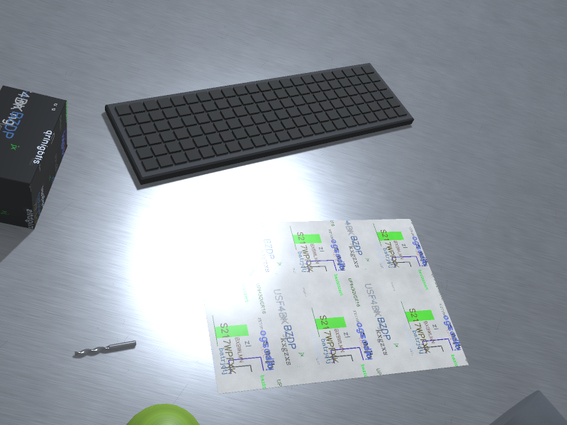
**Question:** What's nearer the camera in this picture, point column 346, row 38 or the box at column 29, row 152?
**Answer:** The box at column 29, row 152.

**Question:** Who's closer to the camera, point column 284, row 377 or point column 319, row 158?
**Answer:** Point column 284, row 377.

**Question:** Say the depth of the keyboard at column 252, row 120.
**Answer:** 0.869 meters.

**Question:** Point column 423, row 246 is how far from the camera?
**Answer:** 0.829 meters.

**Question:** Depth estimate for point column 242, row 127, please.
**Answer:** 0.856 meters.

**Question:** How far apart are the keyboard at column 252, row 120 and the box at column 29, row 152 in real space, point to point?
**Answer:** 0.312 meters.

